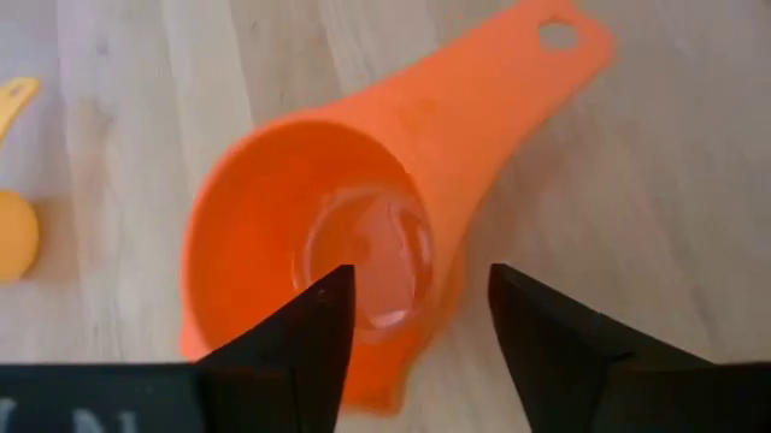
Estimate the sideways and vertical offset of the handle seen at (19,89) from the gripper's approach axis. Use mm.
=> 228 mm left / 50 mm up
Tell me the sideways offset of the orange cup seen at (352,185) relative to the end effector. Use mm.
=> 24 mm left
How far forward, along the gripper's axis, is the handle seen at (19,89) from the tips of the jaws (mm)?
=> 143 mm
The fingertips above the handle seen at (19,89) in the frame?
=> no
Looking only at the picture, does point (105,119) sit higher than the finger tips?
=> yes
